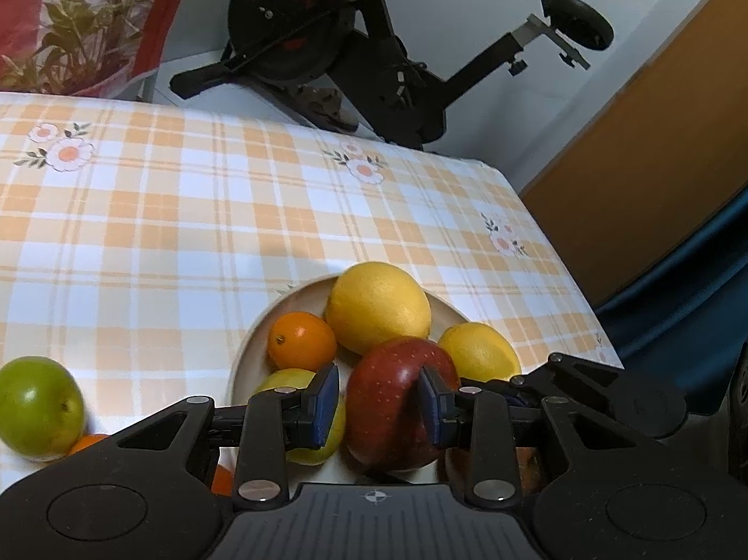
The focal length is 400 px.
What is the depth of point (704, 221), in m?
0.595
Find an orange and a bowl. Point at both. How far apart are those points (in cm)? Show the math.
Orange: at (303, 342), depth ≈ 18.8 cm
Bowl: at (252, 366), depth ≈ 18.6 cm
Offset across the image ≈ 2.8 cm
Depth offset = 18.8 − 18.6 = 0.2 cm
Distance = √(offset across the image² + depth offset²) = √(2.8² + 0.2²) = 2.8 cm
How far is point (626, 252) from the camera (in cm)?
72.0
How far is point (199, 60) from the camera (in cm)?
117.1
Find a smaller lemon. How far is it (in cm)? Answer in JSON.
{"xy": [484, 356], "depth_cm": 22.4}
